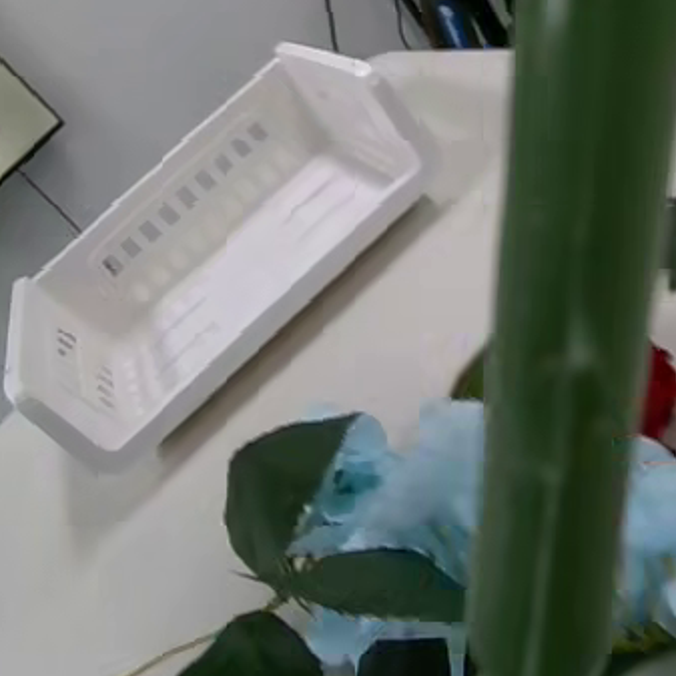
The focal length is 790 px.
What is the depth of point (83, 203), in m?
2.158
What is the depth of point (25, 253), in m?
2.103
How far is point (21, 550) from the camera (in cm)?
65.1
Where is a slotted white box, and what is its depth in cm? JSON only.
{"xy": [275, 195], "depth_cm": 83.3}
